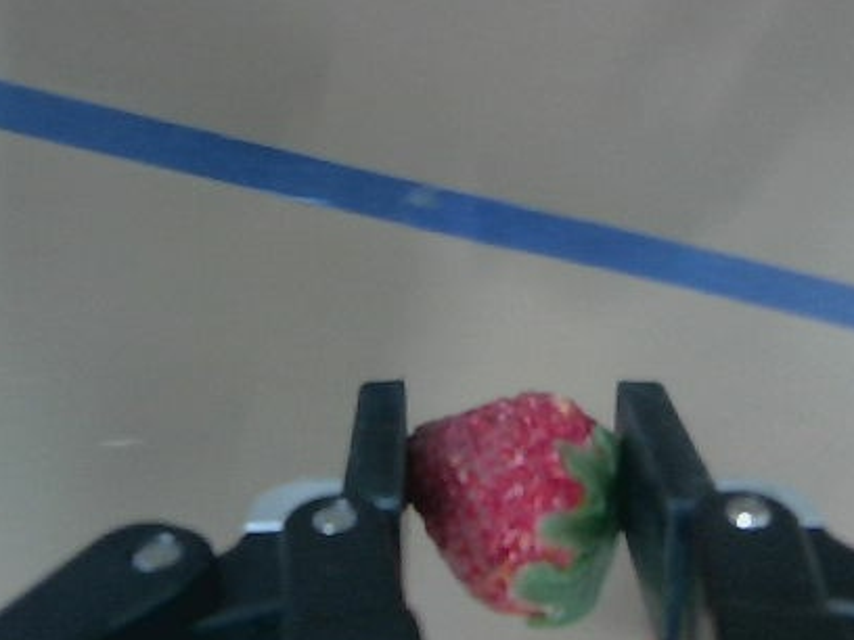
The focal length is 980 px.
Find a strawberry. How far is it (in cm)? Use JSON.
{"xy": [513, 473], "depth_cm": 13.3}
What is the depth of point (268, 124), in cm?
18.5
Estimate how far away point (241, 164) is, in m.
0.188
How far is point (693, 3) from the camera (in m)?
0.179
